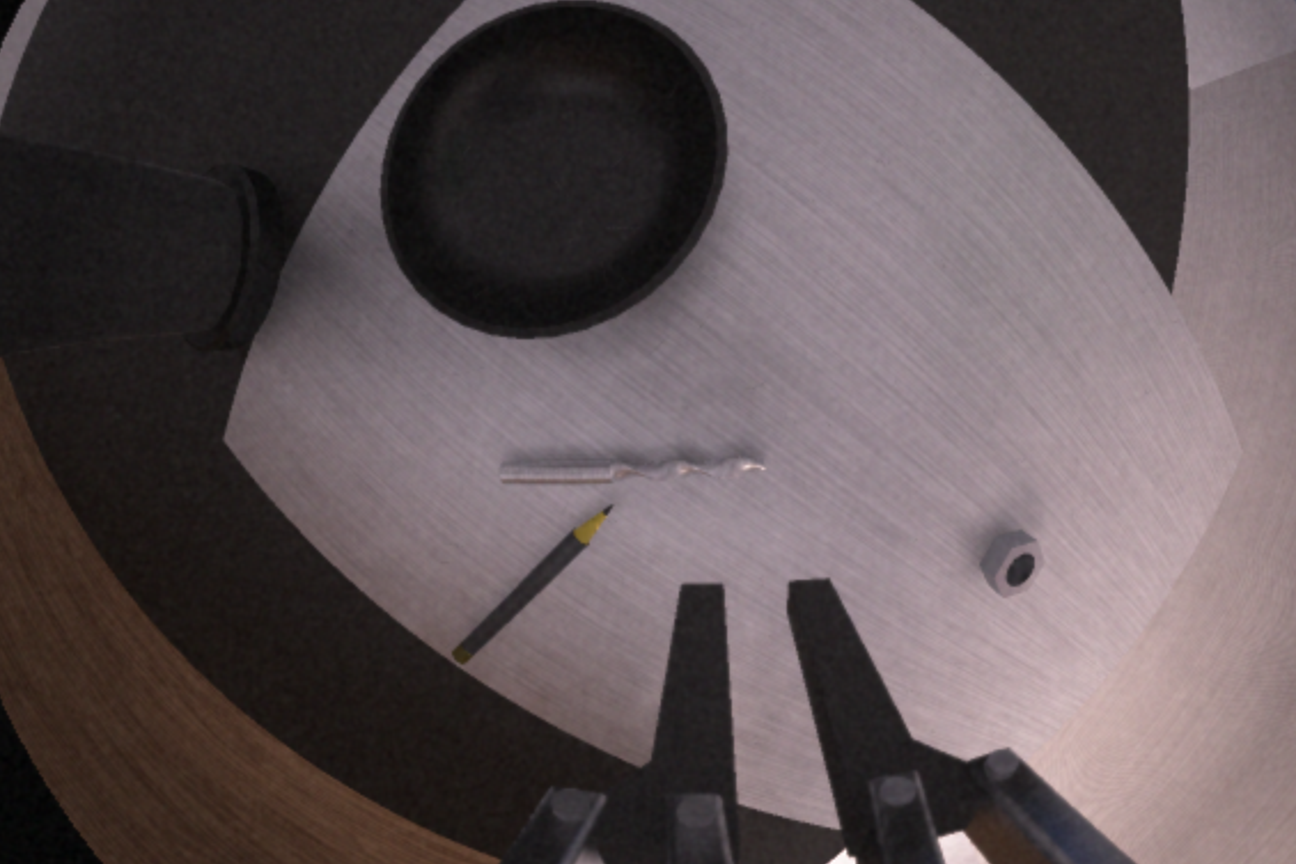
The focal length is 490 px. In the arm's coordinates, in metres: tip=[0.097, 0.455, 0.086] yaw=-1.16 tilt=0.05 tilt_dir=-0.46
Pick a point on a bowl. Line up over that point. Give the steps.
Bowl: pixel (553, 168)
Going straight down, the gripper lands at: (729, 490)
Offset right in the image ≈ -0.061 m
Offset up in the image ≈ 0.116 m
Image right, in the arm's axes = (cos(yaw), sin(yaw)) = (cos(-1.16), sin(-1.16)) = (0.399, -0.917)
Image up, in the arm's axes = (-sin(yaw), cos(yaw)) = (0.917, 0.399)
Move = offset right × image right + offset up × image up = -0.061 × (0.399, -0.917) + 0.116 × (0.917, 0.399) = (0.082, 0.102) m
New position = tip + move = (0.097, 0.455) + (0.082, 0.102) = (0.179, 0.557) m
Distance to move = √(0.082² + 0.102²) = 0.131 m
Lined up before moving (within 0.02 m)? 0.131 ≥ 0.02, so no
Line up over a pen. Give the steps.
Pen: pixel (531, 585)
Going straight down, the gripper lands at: (729, 490)
Offset right in the image ≈ -0.076 m
Offset up in the image ≈ -0.038 m
Image right, in the arm's axes = (cos(yaw), sin(yaw)) = (cos(-1.16), sin(-1.16)) = (0.399, -0.917)
Image up, in the arm's axes = (-sin(yaw), cos(yaw)) = (0.917, 0.399)
Move = offset right × image right + offset up × image up = -0.076 × (0.399, -0.917) + (-0.038) × (0.917, 0.399) = (-0.065, 0.055) m
New position = tip + move = (0.097, 0.455) + (-0.065, 0.055) = (0.032, 0.510) m
Distance to move = √((-0.065)² + 0.055²) = 0.085 m
Lined up before moving (within 0.02 m)? 0.085 ≥ 0.02, so no
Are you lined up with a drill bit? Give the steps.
Drill bit: pixel (622, 470)
Going straight down, the gripper lands at: (729, 490)
Offset right in the image ≈ -0.037 m
Offset up in the image ≈ 0.010 m
Image right, in the arm's axes = (cos(yaw), sin(yaw)) = (cos(-1.16), sin(-1.16)) = (0.399, -0.917)
Image up, in the arm's axes = (-sin(yaw), cos(yaw)) = (0.917, 0.399)
Move = offset right × image right + offset up × image up = -0.037 × (0.399, -0.917) + 0.010 × (0.917, 0.399) = (-0.006, 0.038) m
New position = tip + move = (0.097, 0.455) + (-0.006, 0.038) = (0.091, 0.493) m
Distance to move = √((-0.006)² + 0.038²) = 0.038 m
Lined up (within 0.02 m)? 0.038 ≥ 0.02, so no
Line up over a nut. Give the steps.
Nut: pixel (1019, 569)
Going straight down, the gripper lands at: (729, 490)
Offset right in the image ≈ 0.132 m
Offset up in the image ≈ -0.049 m
Image right, in the arm's axes = (cos(yaw), sin(yaw)) = (cos(-1.16), sin(-1.16)) = (0.399, -0.917)
Image up, in the arm's axes = (-sin(yaw), cos(yaw)) = (0.917, 0.399)
Move = offset right × image right + offset up × image up = 0.132 × (0.399, -0.917) + (-0.049) × (0.917, 0.399) = (0.008, -0.141) m
New position = tip + move = (0.097, 0.455) + (0.008, -0.141) = (0.105, 0.314) m
Distance to move = √(0.008² + (-0.141)²) = 0.141 m
Lined up before moving (within 0.02 m)? 0.141 ≥ 0.02, so no
